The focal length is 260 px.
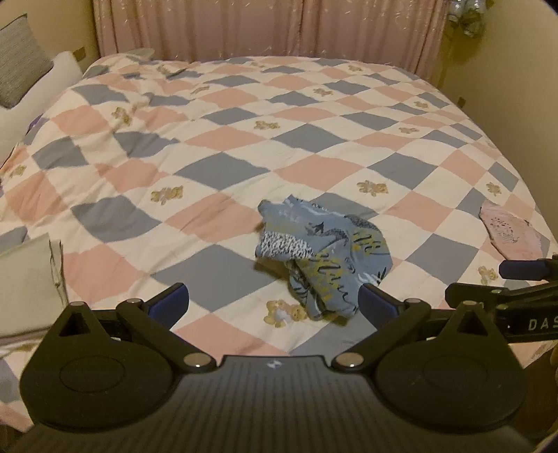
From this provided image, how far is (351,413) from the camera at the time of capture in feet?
0.136

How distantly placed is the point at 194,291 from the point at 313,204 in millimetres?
308

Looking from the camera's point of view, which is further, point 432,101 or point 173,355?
point 432,101

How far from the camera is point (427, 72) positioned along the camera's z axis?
1.632 metres

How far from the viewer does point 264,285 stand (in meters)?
0.433

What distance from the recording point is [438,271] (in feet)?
1.500

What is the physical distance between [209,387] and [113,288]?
0.436m

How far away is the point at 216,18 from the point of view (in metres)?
1.304

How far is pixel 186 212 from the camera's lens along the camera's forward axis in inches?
20.44

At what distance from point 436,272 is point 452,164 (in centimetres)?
39.3

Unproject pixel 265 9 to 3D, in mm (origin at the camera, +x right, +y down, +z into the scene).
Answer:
(-59, -1410, 1291)

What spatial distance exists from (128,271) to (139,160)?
0.329 metres

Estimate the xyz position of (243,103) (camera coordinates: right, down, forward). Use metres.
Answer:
(-0.105, -0.405, 0.818)

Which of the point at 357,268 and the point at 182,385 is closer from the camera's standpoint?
the point at 182,385

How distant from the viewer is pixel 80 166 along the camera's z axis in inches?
19.35

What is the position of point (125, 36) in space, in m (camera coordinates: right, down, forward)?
(-1.038, -1.302, 1.241)

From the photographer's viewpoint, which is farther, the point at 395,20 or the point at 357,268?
the point at 395,20

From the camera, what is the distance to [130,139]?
2.089 feet

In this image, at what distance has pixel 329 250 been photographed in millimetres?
405

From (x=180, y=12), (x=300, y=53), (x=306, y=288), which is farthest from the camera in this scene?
(x=300, y=53)

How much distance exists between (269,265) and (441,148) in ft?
2.116

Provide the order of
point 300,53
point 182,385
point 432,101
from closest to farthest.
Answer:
1. point 182,385
2. point 432,101
3. point 300,53

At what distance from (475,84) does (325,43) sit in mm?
1316
